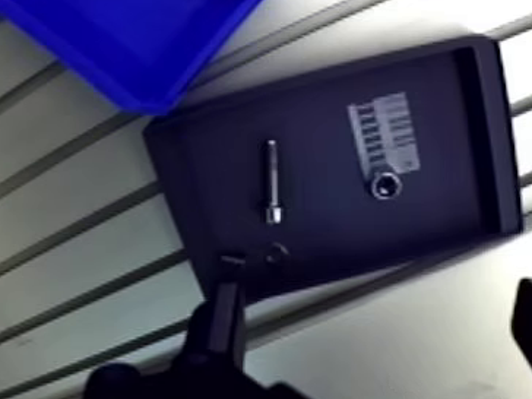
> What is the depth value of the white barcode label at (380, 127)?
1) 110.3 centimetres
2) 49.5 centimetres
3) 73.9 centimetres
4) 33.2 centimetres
4
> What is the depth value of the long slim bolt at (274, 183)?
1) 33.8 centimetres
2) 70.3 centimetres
1
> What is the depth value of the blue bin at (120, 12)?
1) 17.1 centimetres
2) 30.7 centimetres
2
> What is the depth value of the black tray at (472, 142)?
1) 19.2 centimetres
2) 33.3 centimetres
2
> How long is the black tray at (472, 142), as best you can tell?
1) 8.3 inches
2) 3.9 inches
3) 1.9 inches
1
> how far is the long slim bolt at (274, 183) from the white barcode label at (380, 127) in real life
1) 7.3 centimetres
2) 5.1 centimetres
1
